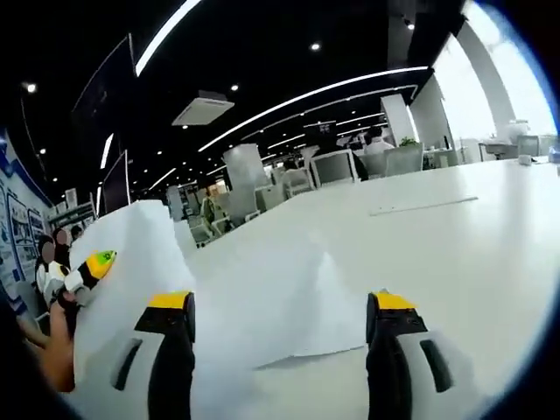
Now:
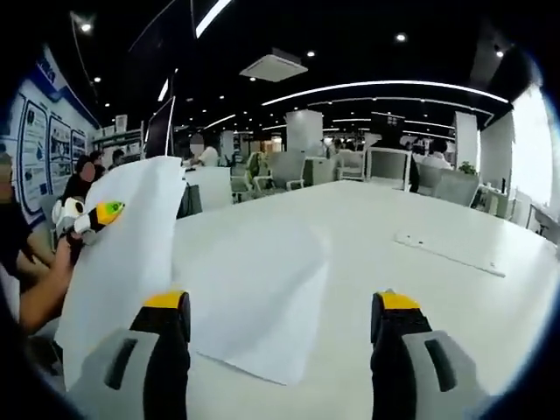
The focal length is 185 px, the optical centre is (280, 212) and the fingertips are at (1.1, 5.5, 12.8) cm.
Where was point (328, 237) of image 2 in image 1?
[314, 235]
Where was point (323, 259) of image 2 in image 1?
[321, 251]
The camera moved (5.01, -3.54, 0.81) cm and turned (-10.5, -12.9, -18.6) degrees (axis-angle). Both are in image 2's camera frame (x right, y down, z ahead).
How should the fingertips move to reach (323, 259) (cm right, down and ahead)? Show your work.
In image 1: (321, 251)
Lens distortion: small
With the camera's turn undone = (321, 251) rotated by (10.5, 12.9, 18.6) degrees = (355, 237)
Shift in x = 355 - 323 = 32 px
Pixels from centre = 355 - 280 = 75 px
Depth = (focal length * move right - pixels from centre * move ahead) / shift = (185 * 5.01 - 75 * 0.81) / 32 = (926.85 - 60.75) / 32 = 866.1 / 32 = 27.1 cm
Right of the camera: about 6.6 cm
Down from the camera: about 7.1 cm
From the fingertips = (right, down, depth) - fingertips = (6.6, 7.1, 27.1) - (1.1, 5.5, 12.8) = (5.5, 1.6, 14.3) cm
Is that point where the fingertips would close? no
